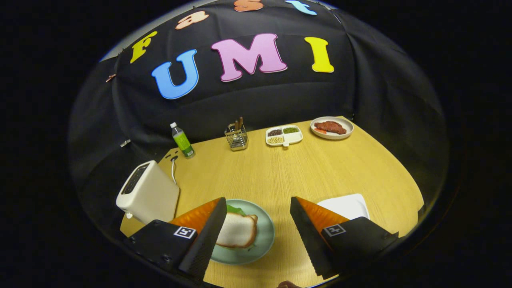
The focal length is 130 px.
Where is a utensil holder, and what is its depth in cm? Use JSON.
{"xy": [236, 137], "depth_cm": 55.2}
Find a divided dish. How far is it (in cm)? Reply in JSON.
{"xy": [284, 136], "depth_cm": 53.0}
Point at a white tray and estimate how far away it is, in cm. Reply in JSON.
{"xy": [346, 206], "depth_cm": 21.9}
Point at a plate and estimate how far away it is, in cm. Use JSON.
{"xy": [264, 240], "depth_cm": 20.7}
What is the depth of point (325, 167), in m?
0.35
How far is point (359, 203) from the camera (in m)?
0.21
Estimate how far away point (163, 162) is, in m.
0.66
